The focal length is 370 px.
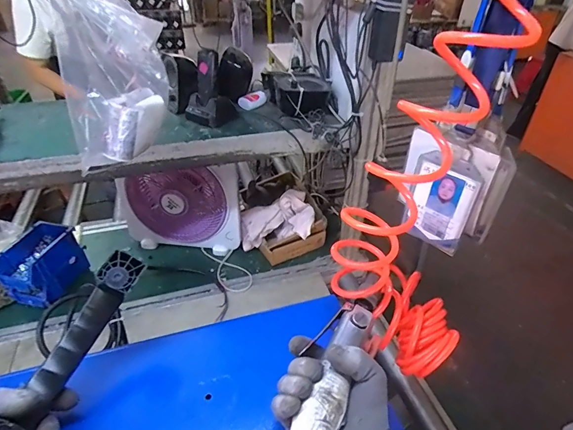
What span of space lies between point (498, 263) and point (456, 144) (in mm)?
2319

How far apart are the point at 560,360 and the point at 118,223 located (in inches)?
91.63

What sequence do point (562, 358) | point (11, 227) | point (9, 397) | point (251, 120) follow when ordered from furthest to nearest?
point (562, 358) → point (11, 227) → point (251, 120) → point (9, 397)

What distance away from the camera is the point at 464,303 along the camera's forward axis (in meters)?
2.296

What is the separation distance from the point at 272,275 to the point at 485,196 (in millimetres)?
674

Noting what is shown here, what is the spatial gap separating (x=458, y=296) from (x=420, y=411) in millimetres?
1813

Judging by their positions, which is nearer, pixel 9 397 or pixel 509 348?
pixel 9 397

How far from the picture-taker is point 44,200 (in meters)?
1.897

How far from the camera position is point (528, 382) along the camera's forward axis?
78.42 inches

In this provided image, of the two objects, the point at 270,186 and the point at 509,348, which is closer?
the point at 270,186

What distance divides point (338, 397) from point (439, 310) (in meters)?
0.198

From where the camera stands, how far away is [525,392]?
1.996m

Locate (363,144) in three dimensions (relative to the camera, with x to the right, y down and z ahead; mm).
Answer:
(172, -155, 804)

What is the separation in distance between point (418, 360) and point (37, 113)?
86.5 centimetres

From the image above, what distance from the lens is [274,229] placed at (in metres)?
1.016

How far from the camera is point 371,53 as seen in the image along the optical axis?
0.663 m

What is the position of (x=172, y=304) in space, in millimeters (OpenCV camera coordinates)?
(-279, 222, 918)

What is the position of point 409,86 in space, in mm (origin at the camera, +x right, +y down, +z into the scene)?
(376, -389, 1099)

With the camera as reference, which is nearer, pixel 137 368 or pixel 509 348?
pixel 137 368

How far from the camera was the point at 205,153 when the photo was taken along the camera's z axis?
29.18 inches

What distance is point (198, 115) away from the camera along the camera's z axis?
2.610 ft

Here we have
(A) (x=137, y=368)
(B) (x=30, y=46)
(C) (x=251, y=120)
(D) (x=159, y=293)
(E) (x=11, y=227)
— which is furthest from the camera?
(B) (x=30, y=46)

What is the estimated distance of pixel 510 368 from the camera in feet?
6.809
